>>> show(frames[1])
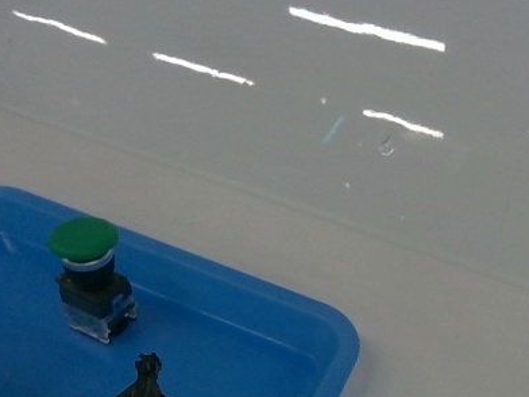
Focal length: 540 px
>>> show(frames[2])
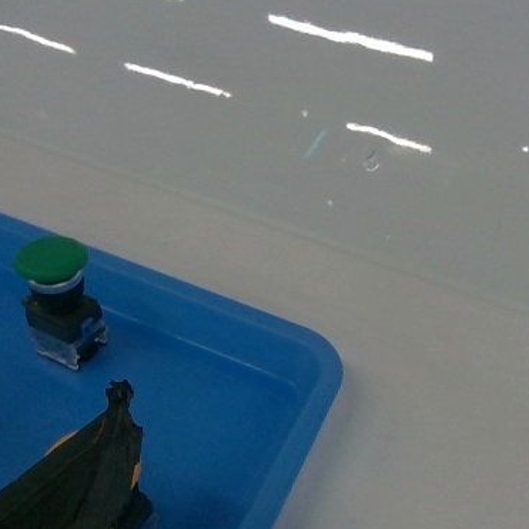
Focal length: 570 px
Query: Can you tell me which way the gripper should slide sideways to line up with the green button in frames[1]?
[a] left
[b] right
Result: [a]
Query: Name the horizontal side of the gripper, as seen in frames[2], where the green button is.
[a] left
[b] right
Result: [a]
